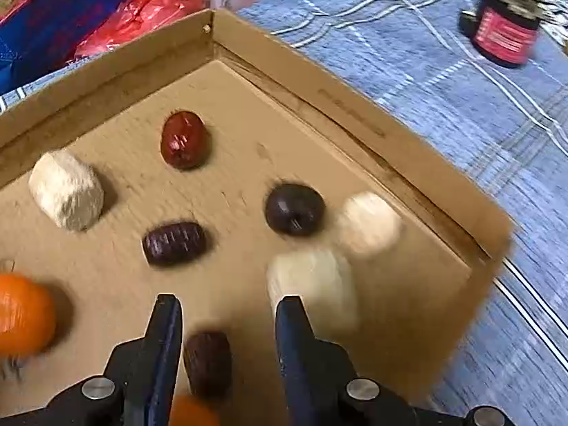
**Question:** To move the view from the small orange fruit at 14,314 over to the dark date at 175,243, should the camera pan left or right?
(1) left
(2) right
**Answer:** (2)

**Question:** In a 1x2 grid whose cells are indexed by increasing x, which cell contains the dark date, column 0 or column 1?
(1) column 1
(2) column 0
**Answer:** (2)

